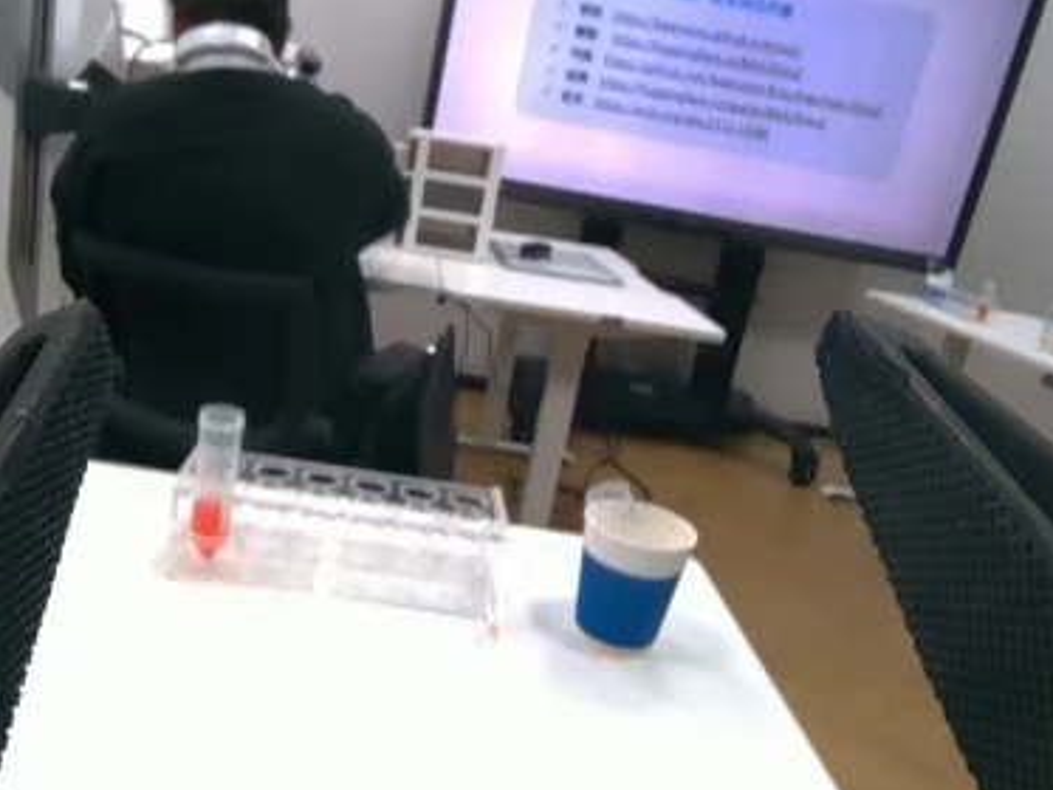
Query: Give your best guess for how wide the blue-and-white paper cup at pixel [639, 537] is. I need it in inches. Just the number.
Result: 2.5
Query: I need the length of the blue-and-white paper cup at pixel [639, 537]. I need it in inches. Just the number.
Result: 4.1
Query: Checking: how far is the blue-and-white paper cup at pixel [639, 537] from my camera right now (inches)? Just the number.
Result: 25.6
